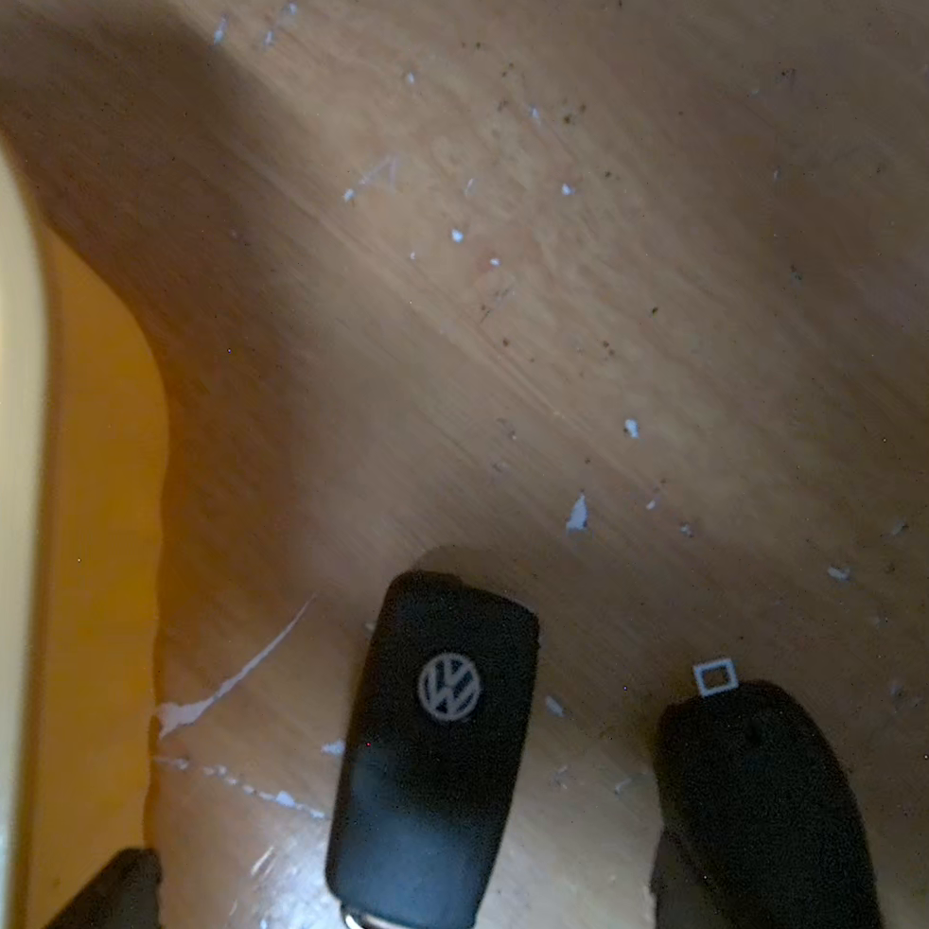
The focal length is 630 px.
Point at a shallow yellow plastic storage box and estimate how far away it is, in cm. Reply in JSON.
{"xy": [16, 347], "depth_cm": 8.1}
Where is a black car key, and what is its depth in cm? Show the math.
Pixel: (442, 739)
Opposite edges: (344, 745), (516, 784)
Span in pixels = sqrt((516 - 344)^2 + (784 - 745)^2) = 176 px
True span: about 3.4 cm
Distance from the camera = focal length * true span / span in pixels = 630 * 3.4 / 176 = 12.2 cm
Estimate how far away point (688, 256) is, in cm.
13.7
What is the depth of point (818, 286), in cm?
13.4
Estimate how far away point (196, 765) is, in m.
0.140
